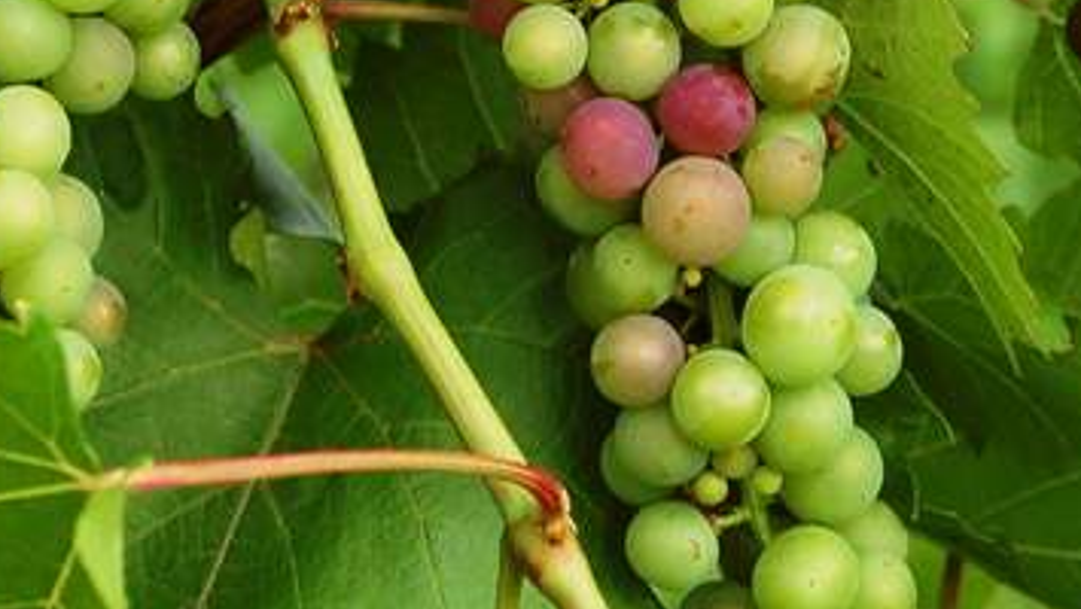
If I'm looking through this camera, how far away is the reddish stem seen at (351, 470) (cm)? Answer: 75.5 centimeters.
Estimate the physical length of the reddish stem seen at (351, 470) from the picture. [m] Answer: 0.064 meters.
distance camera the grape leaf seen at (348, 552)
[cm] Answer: 77.9 centimeters.
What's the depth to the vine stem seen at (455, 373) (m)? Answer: 0.740 meters.
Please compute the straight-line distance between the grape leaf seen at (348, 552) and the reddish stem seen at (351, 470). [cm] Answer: 2.9 centimeters.
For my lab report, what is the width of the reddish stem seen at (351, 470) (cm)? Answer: 0.4 centimeters.
